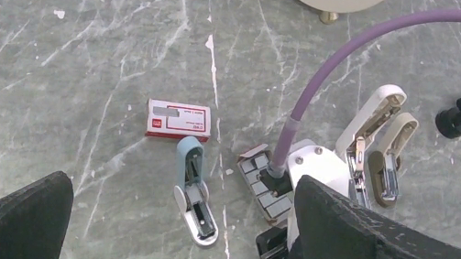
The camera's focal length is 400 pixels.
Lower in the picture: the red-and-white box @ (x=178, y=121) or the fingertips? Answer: the fingertips
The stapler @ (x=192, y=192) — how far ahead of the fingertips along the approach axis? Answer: 12.5 centimeters
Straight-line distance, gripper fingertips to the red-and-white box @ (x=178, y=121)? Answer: 27.6 centimeters
